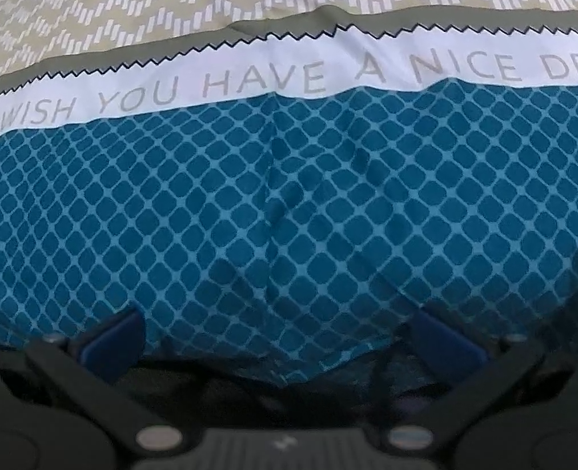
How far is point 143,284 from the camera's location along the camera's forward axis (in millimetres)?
178

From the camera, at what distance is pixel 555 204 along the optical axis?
0.16 m

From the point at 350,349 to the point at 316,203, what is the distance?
0.06 m

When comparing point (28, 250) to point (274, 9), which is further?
point (274, 9)

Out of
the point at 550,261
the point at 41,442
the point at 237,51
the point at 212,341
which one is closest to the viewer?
the point at 41,442

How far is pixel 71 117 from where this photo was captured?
22.5 cm

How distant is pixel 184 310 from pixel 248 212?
4.9 centimetres

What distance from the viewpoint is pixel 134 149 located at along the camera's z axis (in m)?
0.20

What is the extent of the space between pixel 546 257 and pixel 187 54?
0.21 meters

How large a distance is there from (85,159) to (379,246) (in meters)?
0.15

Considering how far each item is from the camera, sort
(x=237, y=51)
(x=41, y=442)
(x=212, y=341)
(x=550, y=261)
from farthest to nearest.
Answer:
(x=237, y=51)
(x=212, y=341)
(x=550, y=261)
(x=41, y=442)

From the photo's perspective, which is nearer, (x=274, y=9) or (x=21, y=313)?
(x=21, y=313)

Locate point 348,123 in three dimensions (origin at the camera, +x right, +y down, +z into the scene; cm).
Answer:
(2.7, -5.0, 18.9)

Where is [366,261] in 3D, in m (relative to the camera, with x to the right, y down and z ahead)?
(0.030, 0.010, 0.162)

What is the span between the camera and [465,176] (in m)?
0.17

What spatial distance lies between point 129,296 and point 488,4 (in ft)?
0.81

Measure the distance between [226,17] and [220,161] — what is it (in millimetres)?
108

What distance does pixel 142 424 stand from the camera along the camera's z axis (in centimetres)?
6.5

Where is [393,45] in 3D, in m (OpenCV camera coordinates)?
(0.055, -0.098, 0.203)

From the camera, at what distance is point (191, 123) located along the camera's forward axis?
204 millimetres

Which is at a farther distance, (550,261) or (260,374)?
(260,374)

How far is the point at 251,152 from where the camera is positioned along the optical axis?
190 millimetres

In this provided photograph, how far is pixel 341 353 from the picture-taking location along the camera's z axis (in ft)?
0.56
